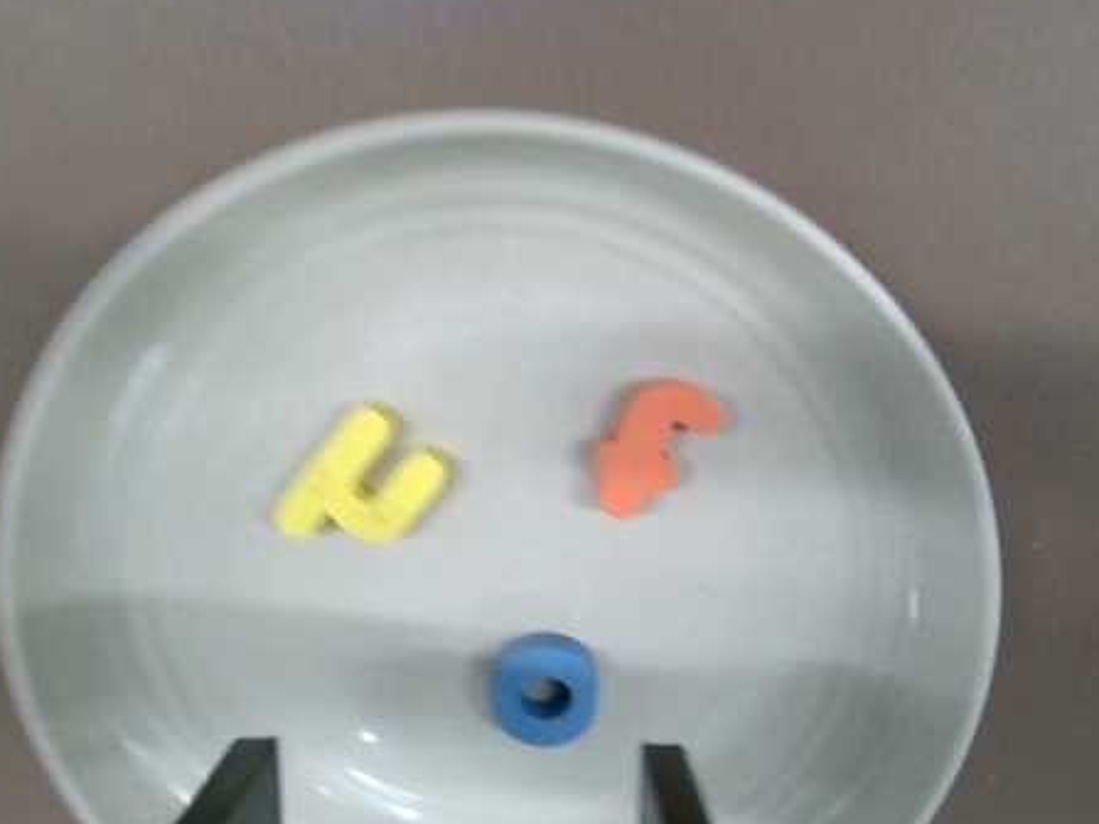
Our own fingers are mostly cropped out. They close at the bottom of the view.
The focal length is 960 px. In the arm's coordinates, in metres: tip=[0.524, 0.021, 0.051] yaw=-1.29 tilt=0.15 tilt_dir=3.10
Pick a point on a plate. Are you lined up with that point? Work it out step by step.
Plate: pixel (131, 380)
Where the gripper would land: (486, 657)
Error right in the picture ≈ -0.068 m
Error up in the picture ≈ 0.064 m
Picture right, in the arm's axes = (cos(yaw), sin(yaw)) = (cos(-1.29), sin(-1.29)) = (0.277, -0.961)
Picture up, in the arm's axes = (-sin(yaw), cos(yaw)) = (0.961, 0.277)
Move = error right × picture right + error up × picture up = -0.068 × (0.277, -0.961) + 0.064 × (0.961, 0.277) = (0.043, 0.083) m
Goal = tip + move = (0.524, 0.021) + (0.043, 0.083) = (0.567, 0.104) m
Distance to move = √(0.043² + 0.083²) = 0.093 m
Lined up (within 0.02 m)? 0.093 ≥ 0.02, so no
